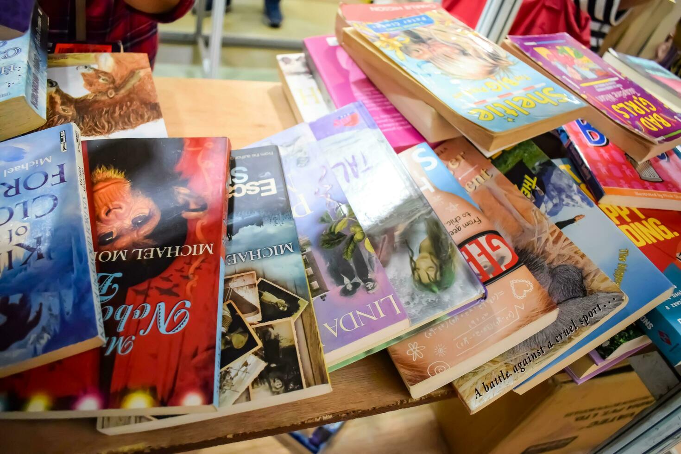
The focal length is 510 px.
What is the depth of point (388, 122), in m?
0.432
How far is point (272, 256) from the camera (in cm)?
31.4
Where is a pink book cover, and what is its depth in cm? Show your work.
Pixel: (357, 89)
Opposite edges: (304, 39), (413, 145)
Apparent span = sqrt((413 - 304)**2 + (145 - 39)**2) = 152 px
Physical span ~ 13.8 cm
Depth = focal length * physical span / apparent span = 510 * 13.8 / 152 = 46.3 cm
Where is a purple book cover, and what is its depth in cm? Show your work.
Pixel: (336, 254)
Opposite edges: (289, 129), (369, 348)
Apparent span = sqrt((369 - 289)**2 + (348 - 129)**2) = 233 px
Physical span ~ 14.8 cm
Depth = focal length * physical span / apparent span = 510 * 14.8 / 233 = 32.4 cm
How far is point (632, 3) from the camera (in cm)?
54.3
